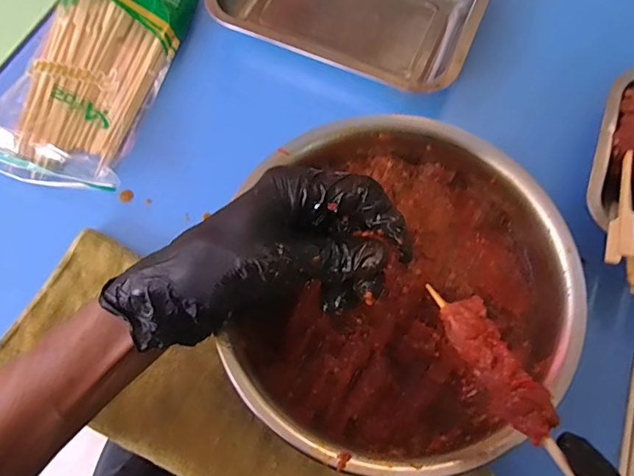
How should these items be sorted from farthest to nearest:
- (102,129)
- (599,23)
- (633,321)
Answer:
(599,23) > (102,129) > (633,321)

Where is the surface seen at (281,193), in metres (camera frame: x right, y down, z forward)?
(-0.019, -0.023, 0.252)

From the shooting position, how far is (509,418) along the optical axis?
0.23 meters

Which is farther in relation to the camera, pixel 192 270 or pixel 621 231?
pixel 621 231

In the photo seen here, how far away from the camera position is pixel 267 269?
0.24m

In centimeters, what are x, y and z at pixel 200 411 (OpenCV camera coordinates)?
(-8.8, 13.2, 36.0)

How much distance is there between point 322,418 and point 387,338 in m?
0.07

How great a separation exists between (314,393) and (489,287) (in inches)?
5.72

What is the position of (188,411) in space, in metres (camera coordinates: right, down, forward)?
(-0.097, 0.132, 0.360)

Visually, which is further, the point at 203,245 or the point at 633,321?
the point at 633,321

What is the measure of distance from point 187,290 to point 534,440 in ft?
0.60

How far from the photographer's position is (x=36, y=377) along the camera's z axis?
0.26 metres

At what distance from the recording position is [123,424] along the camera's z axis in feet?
1.17

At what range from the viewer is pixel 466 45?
447 millimetres

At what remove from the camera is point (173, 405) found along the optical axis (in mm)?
362

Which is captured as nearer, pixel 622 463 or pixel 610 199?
pixel 622 463

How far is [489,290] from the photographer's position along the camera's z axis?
33.6cm

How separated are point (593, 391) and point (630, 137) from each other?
21.7 centimetres

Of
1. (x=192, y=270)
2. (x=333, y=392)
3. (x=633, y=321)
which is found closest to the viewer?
(x=192, y=270)

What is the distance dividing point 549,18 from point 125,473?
87.9 cm

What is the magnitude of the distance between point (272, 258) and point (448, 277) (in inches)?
5.92

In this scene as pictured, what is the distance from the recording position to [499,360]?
0.750 feet

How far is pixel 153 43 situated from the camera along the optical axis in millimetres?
476
